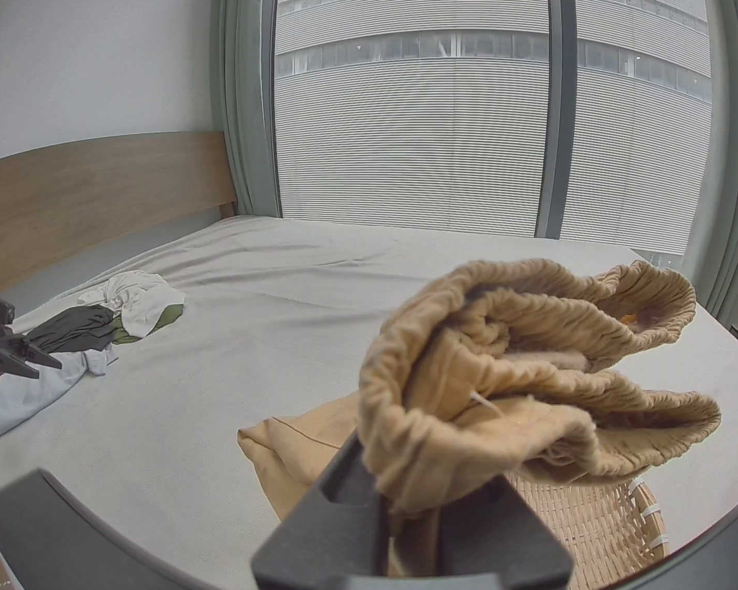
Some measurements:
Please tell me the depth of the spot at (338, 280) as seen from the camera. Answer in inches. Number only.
27
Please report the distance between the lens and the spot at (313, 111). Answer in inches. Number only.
46
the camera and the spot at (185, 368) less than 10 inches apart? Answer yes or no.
No
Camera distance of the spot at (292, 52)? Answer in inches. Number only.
41
